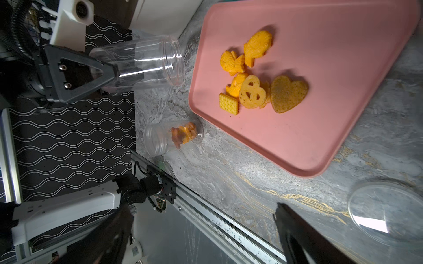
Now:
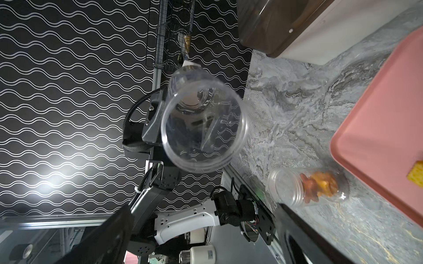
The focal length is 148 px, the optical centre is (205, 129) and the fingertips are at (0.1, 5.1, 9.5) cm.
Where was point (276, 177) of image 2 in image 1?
[151, 135]
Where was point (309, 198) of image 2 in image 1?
[179, 144]
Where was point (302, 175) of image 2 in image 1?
[172, 128]
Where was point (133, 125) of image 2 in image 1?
out of view
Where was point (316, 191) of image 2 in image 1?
[182, 137]
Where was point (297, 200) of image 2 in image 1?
[161, 147]
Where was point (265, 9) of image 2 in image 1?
out of view
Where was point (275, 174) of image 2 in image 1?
[149, 131]
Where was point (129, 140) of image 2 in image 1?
out of view
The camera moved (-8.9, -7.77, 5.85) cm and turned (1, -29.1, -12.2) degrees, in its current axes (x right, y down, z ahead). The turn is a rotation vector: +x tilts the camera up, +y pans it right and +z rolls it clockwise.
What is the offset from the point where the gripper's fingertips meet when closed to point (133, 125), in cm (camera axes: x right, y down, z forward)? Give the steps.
Match in image 1: out of view, so can't triangulate
Depth ≈ 29.2 cm
Right of the camera ≈ -14.1 cm
Down from the camera ≈ -0.6 cm
Offset = (right, down, depth) - fingertips = (-14.1, -0.6, 29.2) - (0.1, 5.1, 9.5) = (-14.2, -5.7, 19.7) cm
If I closed now, would that point be between the fingertips? no
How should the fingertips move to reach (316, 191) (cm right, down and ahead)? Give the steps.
Match in image 1: (182, 137)
Lens distortion: small
Without the rotation = (182, 137) rotated by (-1, 29.1, 12.2) degrees = (257, 143)
Parallax in x = 257 - 316 = -59 px
Pixels from centre = 257 - 205 = 52 px
Depth = (focal length · move right - pixels from centre · move ahead) / parallax = (148 · (-8.9) - 52 · 5.85) / (-59) = (-1317.2 - 304.2) / (-59) = -1621.4 / (-59) = 27.5 cm
Right of the camera ≈ 20.7 cm
Down from the camera ≈ 10.8 cm
Offset = (right, down, depth) - fingertips = (20.7, 10.8, 27.5) - (0.1, 5.1, 9.5) = (20.6, 5.7, 18.0) cm
If I closed now, would that point be between the fingertips? no
